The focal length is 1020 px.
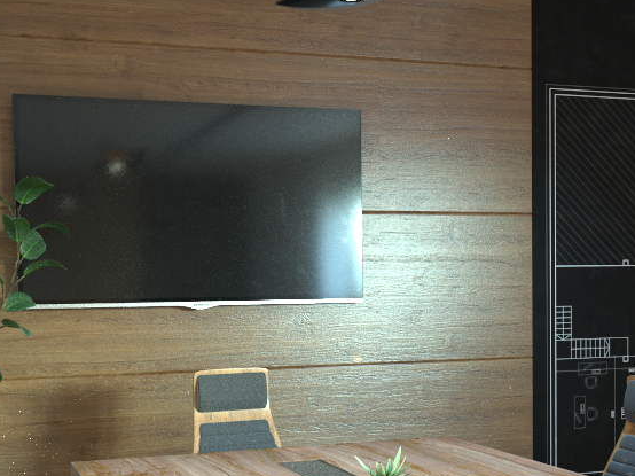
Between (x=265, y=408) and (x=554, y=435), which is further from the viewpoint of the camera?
(x=554, y=435)

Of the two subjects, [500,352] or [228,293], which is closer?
[228,293]

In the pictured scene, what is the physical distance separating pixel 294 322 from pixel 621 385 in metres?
2.48

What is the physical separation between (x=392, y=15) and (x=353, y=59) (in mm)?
384

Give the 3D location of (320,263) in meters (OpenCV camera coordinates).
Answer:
(0.02, 0.15, 6.09)

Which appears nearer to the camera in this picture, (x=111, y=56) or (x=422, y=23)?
(x=111, y=56)

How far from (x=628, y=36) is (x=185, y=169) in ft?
10.8

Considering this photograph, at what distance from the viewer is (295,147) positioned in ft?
19.9

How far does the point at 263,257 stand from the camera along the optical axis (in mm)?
5970

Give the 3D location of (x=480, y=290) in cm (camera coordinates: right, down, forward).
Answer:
(105, 34, 653)

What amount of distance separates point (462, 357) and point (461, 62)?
1863mm

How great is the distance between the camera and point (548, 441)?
267 inches

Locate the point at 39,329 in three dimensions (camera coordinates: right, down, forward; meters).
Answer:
(-1.54, 0.51, 5.57)

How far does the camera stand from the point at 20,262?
17.4 feet

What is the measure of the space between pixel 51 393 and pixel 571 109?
3.87m

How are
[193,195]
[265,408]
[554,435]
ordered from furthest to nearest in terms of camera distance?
1. [554,435]
2. [193,195]
3. [265,408]

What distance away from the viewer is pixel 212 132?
5.90 meters

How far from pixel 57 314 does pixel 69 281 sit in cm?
21

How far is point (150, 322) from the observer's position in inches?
228

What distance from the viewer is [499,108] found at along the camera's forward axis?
261 inches

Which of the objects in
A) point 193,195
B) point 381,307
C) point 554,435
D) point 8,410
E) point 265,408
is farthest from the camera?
point 554,435

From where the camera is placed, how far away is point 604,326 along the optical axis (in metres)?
6.96

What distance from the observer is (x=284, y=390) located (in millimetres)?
6045
